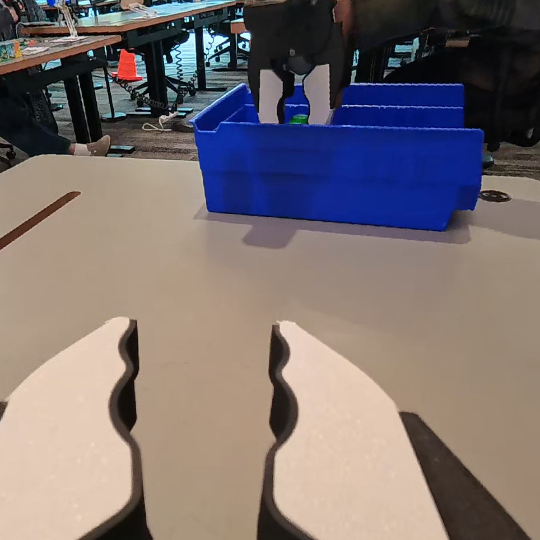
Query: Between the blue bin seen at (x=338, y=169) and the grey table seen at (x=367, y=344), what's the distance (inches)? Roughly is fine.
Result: 9 inches
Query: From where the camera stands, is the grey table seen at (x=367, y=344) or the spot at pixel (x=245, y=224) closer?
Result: the grey table seen at (x=367, y=344)
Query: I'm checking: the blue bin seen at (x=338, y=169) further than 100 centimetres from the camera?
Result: no
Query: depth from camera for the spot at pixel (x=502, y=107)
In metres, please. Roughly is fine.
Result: 2.08 metres
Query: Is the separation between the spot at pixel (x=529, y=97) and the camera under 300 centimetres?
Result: yes
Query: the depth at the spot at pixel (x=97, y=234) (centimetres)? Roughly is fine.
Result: 51 centimetres
